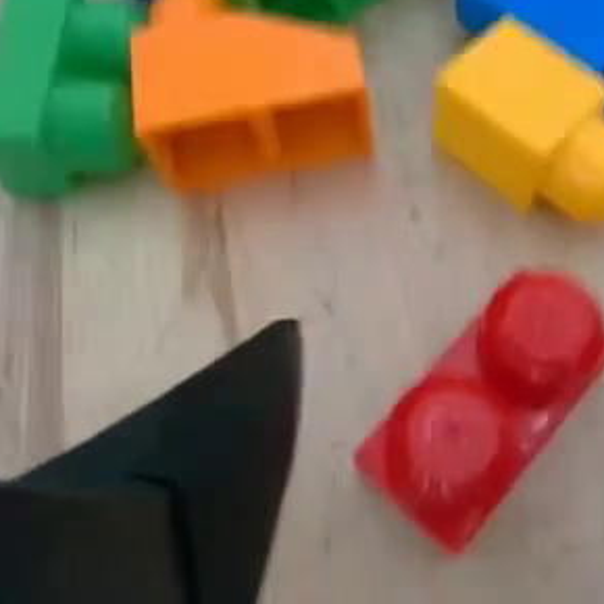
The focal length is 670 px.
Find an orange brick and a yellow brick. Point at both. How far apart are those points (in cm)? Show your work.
Orange brick: at (253, 96), depth: about 17.7 cm
Yellow brick: at (525, 128), depth: about 17.3 cm
Offset in the image plane: about 7.2 cm
Depth offset = 17.7 - 17.3 = 0.4 cm
Total distance = sqrt(offset in the image plane^2 + depth offset^2) = sqrt(7.2^2 + 0.4^2) = 7.2 cm
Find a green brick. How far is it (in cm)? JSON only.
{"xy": [48, 132], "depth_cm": 18.1}
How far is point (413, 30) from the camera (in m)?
0.226
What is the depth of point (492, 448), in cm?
13.1
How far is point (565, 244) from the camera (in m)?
0.188
